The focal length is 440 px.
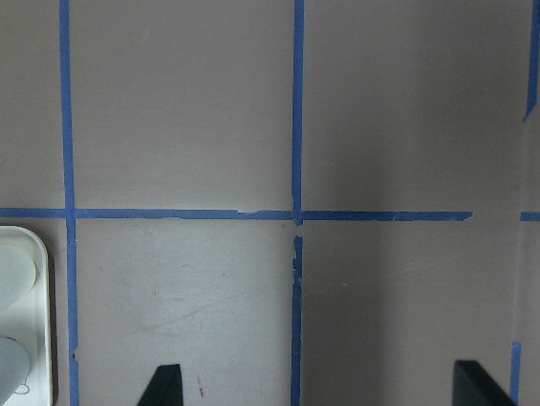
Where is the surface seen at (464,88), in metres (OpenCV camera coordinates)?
(0.201, -0.118, 0.456)

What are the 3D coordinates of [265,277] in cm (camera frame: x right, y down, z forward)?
(-0.5, 7.9, 47.2)

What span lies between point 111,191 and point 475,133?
1.263ft

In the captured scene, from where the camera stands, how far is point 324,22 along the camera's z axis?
45.3cm

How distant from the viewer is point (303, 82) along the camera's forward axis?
18.01 inches

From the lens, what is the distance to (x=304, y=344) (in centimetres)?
47.7

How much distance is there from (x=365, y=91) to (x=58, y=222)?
348mm

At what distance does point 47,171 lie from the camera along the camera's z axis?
46.7 centimetres

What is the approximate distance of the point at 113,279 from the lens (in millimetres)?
475

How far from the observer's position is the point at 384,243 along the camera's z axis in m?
0.468

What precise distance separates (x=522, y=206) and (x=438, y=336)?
16.5 centimetres

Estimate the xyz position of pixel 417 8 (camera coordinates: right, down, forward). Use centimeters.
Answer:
(14.9, -19.8, 45.0)

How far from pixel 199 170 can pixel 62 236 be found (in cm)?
16.1

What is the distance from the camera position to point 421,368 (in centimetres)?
47.7

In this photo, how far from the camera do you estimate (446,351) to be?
0.475m

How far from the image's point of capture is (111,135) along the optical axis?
464mm

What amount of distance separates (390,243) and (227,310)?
7.40 inches

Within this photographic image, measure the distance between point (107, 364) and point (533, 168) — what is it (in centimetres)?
50.1
